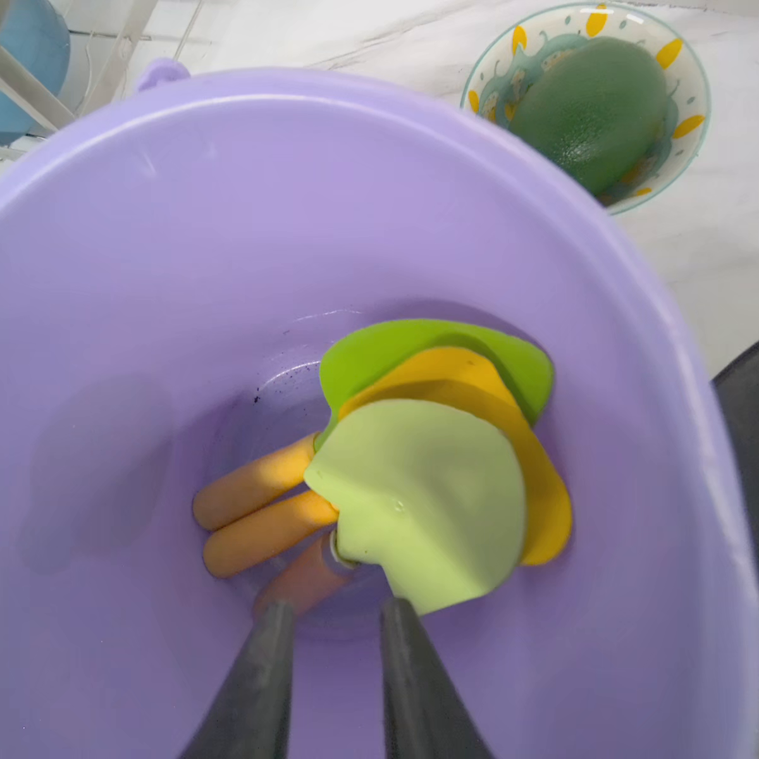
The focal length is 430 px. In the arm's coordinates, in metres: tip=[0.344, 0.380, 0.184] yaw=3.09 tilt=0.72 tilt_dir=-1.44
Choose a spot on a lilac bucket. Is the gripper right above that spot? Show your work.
Lilac bucket: at (205, 106)
Going straight down, the gripper lands at: (364, 574)
Error right in the image ≈ -0.032 m
Error up in the image ≈ 0.116 m
Image right, in the arm's axes = (cos(yaw), sin(yaw)) = (cos(3.09), sin(3.09)) = (-0.999, 0.052)
Image up, in the arm's axes = (-sin(yaw), cos(yaw)) = (-0.052, -0.999)
Move = error right * image right + error up * image up = -0.032 * (-0.999, 0.052) + 0.116 * (-0.052, -0.999) = (0.026, -0.118) m
New position = tip + move = (0.344, 0.380) + (0.026, -0.118) = (0.370, 0.262) m
Distance to move = sqrt(0.026^2 + (-0.118)^2) = 0.121 m
Lined up (within 0.02 m)? 0.121 >= 0.02, so no
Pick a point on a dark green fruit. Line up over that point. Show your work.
Dark green fruit: at (595, 112)
Going straight down, the gripper lands at: (364, 574)
Error right in the image ≈ 0.113 m
Error up in the image ≈ 0.197 m
Image right, in the arm's axes = (cos(yaw), sin(yaw)) = (cos(3.09), sin(3.09)) = (-0.999, 0.052)
Image up, in the arm's axes = (-sin(yaw), cos(yaw)) = (-0.052, -0.999)
Move = error right * image right + error up * image up = 0.113 * (-0.999, 0.052) + 0.197 * (-0.052, -0.999) = (-0.123, -0.191) m
New position = tip + move = (0.344, 0.380) + (-0.123, -0.191) = (0.221, 0.189) m
Distance to move = sqrt((-0.123)^2 + (-0.191)^2) = 0.227 m
Lined up to begin with (within 0.02 m)? 0.227 >= 0.02, so no
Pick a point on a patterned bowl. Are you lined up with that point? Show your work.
Patterned bowl: at (688, 79)
Going straight down, the gripper lands at: (364, 574)
Error right in the image ≈ 0.165 m
Error up in the image ≈ 0.220 m
Image right, in the arm's axes = (cos(yaw), sin(yaw)) = (cos(3.09), sin(3.09)) = (-0.999, 0.052)
Image up, in the arm's axes = (-sin(yaw), cos(yaw)) = (-0.052, -0.999)
Move = error right * image right + error up * image up = 0.165 * (-0.999, 0.052) + 0.220 * (-0.052, -0.999) = (-0.176, -0.211) m
New position = tip + move = (0.344, 0.380) + (-0.176, -0.211) = (0.168, 0.169) m
Distance to move = sqrt((-0.176)^2 + (-0.211)^2) = 0.275 m
Lined up (within 0.02 m)? 0.275 >= 0.02, so no
